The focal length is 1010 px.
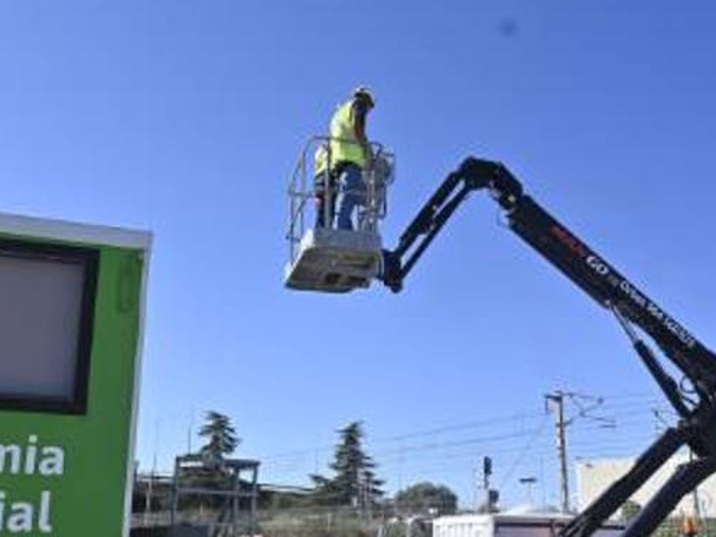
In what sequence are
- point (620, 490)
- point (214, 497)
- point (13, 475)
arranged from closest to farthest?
point (13, 475), point (214, 497), point (620, 490)

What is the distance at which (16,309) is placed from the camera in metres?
4.21

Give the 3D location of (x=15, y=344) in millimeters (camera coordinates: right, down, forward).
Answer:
(-1438, 317, 4181)

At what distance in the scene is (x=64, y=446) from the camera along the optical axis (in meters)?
4.09

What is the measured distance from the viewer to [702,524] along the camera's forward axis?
1528 inches

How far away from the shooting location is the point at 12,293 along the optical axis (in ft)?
13.9

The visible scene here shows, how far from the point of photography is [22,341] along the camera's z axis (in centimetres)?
419

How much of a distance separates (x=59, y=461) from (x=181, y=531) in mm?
3346

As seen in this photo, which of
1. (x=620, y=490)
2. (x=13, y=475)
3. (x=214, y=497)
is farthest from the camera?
(x=620, y=490)

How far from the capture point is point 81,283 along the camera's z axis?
4.32 metres

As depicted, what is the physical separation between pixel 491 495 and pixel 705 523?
725 inches

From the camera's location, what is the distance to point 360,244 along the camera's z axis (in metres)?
9.75

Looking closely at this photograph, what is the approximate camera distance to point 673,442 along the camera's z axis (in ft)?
40.4

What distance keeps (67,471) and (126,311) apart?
0.72 meters

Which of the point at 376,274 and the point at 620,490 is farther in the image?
the point at 620,490

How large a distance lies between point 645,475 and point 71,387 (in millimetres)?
9466

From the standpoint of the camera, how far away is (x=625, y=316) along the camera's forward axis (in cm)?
1255

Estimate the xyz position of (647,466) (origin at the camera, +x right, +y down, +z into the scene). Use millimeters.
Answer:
(3496, 2403, 12307)

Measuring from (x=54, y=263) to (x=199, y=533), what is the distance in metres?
3.53

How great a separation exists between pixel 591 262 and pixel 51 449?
933 cm

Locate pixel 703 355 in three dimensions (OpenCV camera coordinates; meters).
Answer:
(4.18, 1.06, 12.40)

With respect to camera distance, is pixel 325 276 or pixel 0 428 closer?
pixel 0 428

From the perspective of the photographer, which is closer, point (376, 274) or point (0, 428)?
point (0, 428)
